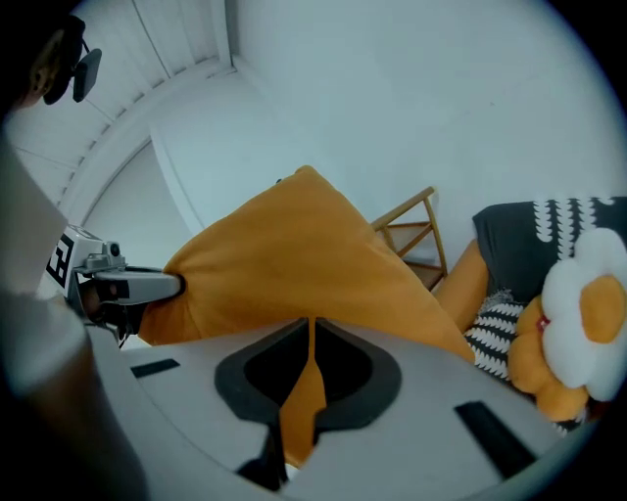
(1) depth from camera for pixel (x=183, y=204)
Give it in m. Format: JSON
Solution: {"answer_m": 0.831}
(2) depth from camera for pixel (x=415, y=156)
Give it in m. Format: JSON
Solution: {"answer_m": 0.429}
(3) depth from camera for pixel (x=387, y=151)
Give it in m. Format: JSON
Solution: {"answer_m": 0.518}
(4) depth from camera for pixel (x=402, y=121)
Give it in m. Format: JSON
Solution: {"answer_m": 0.380}
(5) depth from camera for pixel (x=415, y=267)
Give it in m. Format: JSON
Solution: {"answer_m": 0.629}
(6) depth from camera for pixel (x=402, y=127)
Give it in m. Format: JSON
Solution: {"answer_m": 0.397}
